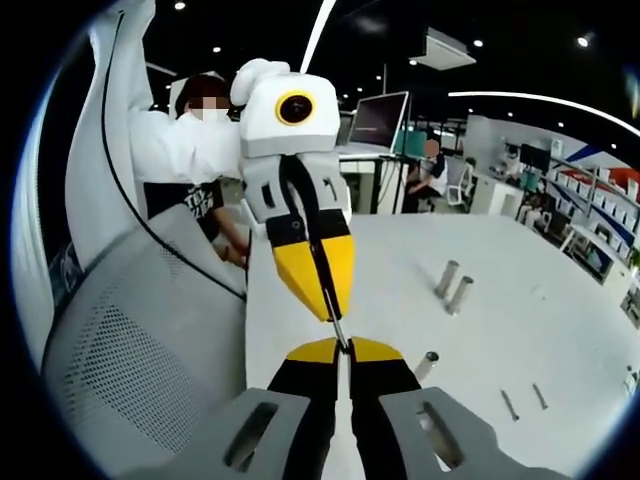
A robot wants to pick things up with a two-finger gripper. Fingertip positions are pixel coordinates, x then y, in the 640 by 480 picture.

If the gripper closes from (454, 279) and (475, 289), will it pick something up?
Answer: No

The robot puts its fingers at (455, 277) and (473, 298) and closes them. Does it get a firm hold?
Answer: No

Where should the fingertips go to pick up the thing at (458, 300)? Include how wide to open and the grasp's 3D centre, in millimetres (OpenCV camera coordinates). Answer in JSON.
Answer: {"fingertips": [[449, 289], [471, 301]], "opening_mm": 42, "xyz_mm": [193, 77, 273]}

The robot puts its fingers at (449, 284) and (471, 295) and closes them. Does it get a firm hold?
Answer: No

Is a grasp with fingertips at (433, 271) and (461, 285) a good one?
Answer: Yes

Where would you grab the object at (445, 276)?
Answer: [[436, 274], [458, 283]]

